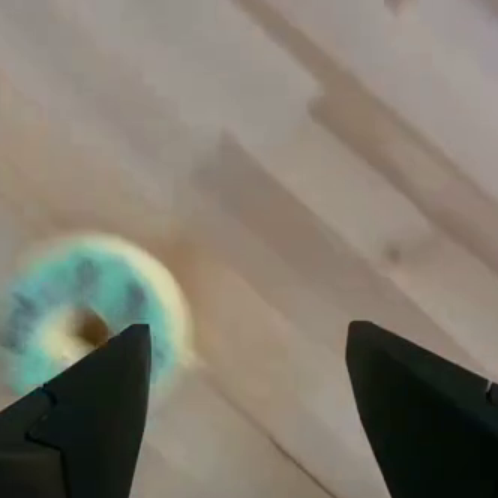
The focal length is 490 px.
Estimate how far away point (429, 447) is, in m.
0.075
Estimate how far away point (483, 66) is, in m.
0.208
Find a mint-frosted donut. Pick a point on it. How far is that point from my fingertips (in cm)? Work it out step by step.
Where the fingertips would meet: at (261, 349), depth: about 10.9 cm
Mint-frosted donut: at (93, 284), depth: about 19.9 cm
Forward = object depth - fingertip depth = 19.9 - 10.9 = 9.0 cm
Right of the fingertips: about -6.0 cm
Down from the fingertips: about -1.1 cm
Total distance = sqrt(forward^2 + right^2 + down^2) = sqrt(9.0^2 + (-6.0)^2 + (-1.1)^2) = 10.9 cm
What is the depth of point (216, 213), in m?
0.220
